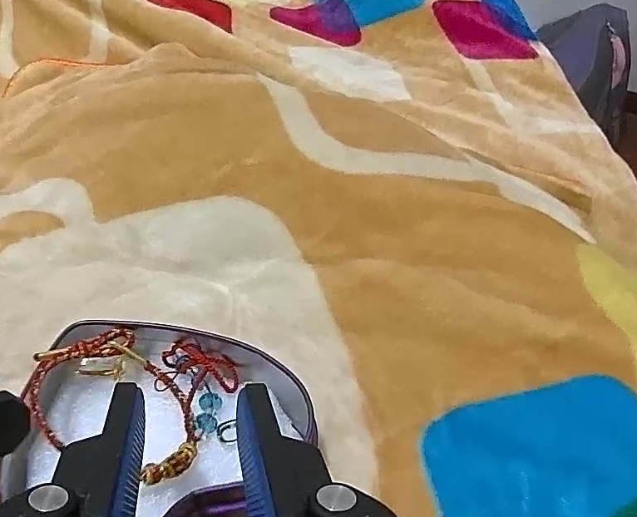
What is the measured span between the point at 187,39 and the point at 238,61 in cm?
6.0

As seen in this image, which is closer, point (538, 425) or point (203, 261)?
point (538, 425)

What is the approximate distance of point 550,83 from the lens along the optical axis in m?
0.515

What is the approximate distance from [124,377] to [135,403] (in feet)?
0.243

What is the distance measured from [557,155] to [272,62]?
0.286 metres

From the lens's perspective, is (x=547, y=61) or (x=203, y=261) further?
(x=547, y=61)

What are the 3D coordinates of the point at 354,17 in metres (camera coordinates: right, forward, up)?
(0.061, 0.611, 0.306)

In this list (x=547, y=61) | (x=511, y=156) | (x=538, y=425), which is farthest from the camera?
(x=547, y=61)

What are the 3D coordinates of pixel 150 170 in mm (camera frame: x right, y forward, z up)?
(-88, 261, 48)

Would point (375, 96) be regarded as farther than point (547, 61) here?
No

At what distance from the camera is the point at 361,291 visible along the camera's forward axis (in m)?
0.222

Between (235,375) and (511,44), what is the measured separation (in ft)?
1.775

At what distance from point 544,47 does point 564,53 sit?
2.496 feet

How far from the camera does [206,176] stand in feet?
0.852

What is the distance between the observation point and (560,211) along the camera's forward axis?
0.312 meters

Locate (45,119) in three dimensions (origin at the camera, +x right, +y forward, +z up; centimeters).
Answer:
(-17.4, 29.3, 9.4)

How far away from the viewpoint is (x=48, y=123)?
28.7cm

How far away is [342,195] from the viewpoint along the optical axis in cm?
25.8

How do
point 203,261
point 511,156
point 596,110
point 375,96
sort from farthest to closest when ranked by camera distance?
point 596,110 > point 375,96 > point 511,156 > point 203,261

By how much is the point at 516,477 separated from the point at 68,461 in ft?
0.488

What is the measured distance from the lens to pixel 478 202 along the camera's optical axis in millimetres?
262

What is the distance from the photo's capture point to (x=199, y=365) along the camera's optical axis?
179 mm

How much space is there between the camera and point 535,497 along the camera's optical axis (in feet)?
0.512
